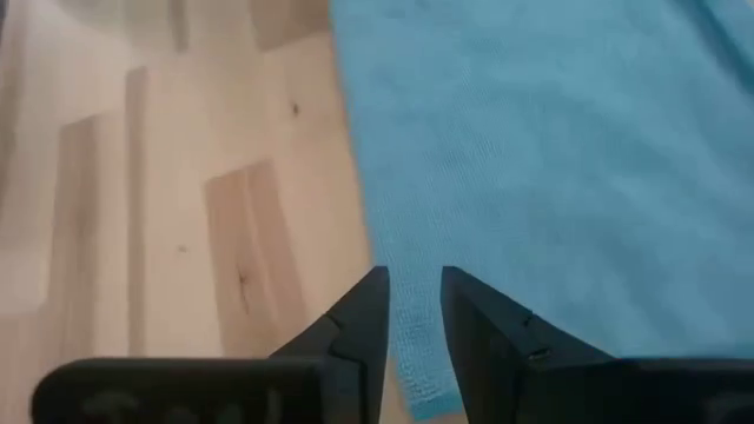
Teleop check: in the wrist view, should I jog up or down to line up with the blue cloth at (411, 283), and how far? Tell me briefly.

Shift 2.3 cm down to line up.

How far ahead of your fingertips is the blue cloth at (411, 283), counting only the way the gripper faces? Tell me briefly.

It's 3.6 cm.

